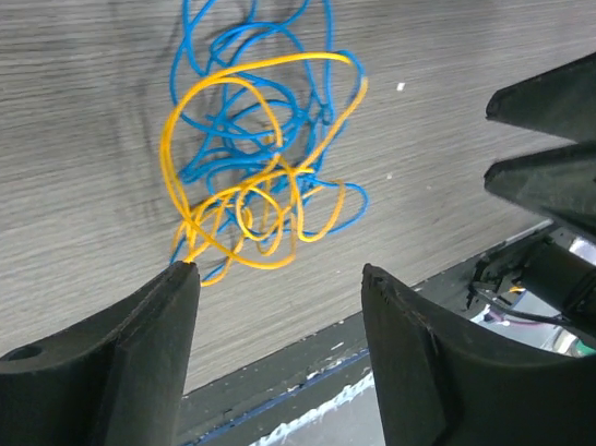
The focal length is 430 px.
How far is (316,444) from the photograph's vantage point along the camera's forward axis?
45.0 centimetres

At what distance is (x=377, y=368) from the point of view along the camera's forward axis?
0.414ft

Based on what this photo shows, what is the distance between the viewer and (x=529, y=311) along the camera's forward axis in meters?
0.588

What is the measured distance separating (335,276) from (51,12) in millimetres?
235

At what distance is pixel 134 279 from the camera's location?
21.7cm

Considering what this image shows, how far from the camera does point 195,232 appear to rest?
0.217m

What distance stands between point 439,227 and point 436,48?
15.9cm

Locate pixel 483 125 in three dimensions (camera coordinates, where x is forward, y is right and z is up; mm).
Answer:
(321, 138, 73)

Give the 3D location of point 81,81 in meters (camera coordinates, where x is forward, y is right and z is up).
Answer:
(0.157, -0.081, 0.053)

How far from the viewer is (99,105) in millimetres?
165

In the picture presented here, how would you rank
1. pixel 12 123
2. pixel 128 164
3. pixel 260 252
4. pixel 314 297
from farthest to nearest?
pixel 314 297, pixel 260 252, pixel 128 164, pixel 12 123

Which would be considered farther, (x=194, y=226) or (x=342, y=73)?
(x=342, y=73)

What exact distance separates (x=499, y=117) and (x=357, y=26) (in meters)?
0.082

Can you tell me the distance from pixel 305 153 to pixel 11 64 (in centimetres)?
14.0

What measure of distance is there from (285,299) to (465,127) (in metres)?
0.178

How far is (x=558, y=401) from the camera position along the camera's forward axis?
0.161 feet

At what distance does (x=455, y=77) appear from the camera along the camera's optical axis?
27.6cm

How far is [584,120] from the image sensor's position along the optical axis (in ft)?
0.629

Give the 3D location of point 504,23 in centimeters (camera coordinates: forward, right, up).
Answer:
(27.5, 13.3, 12.9)

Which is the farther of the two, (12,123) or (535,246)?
(535,246)

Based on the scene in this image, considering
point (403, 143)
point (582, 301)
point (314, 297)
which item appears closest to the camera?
point (403, 143)

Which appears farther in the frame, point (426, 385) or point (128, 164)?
point (128, 164)

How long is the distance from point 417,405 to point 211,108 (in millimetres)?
151
